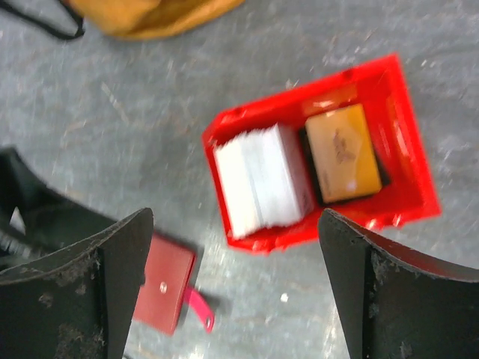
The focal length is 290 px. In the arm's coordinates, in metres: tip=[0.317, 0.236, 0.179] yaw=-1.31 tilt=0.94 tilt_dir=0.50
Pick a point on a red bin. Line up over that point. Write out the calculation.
Red bin: at (375, 84)
Going straight down, the gripper lands at: (273, 202)
Offset right in the picture ~ 0.082 m
Offset up in the picture ~ 0.092 m
Picture right, in the arm's axes = (cos(yaw), sin(yaw)) = (cos(-1.31), sin(-1.31)) = (0.258, -0.966)
Picture up, in the arm's axes = (-sin(yaw), cos(yaw)) = (0.966, 0.258)
Move = offset right * picture right + offset up * picture up = 0.082 * (0.258, -0.966) + 0.092 * (0.966, 0.258) = (0.110, -0.055) m
New position = tip + move = (0.317, 0.236) + (0.110, -0.055) = (0.427, 0.181) m
Distance to move = sqrt(0.110**2 + (-0.055)**2) = 0.123 m
Lined up already (within 0.02 m)? 0.123 >= 0.02, so no
